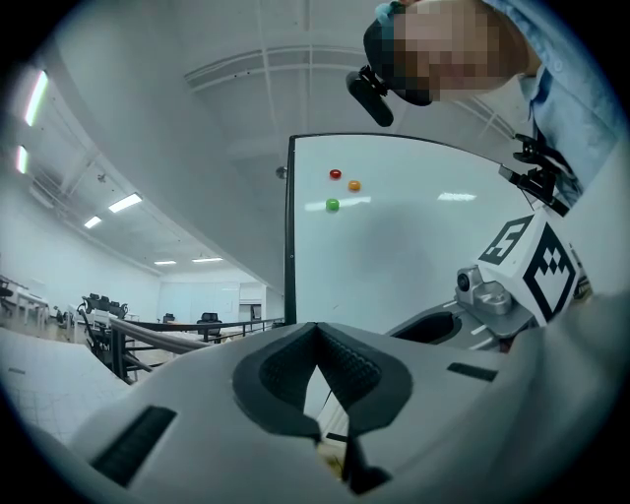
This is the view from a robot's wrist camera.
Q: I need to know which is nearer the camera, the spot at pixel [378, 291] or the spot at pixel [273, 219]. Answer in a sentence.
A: The closer one is the spot at pixel [378, 291].
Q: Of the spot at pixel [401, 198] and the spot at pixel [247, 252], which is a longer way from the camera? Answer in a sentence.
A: The spot at pixel [247, 252], it's more distant.
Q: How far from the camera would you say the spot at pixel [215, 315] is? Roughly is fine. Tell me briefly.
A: 8 feet, roughly.
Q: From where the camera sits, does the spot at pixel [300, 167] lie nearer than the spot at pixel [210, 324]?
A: Yes.
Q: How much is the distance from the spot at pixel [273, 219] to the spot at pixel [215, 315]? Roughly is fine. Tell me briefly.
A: Around 8 feet, point to point.
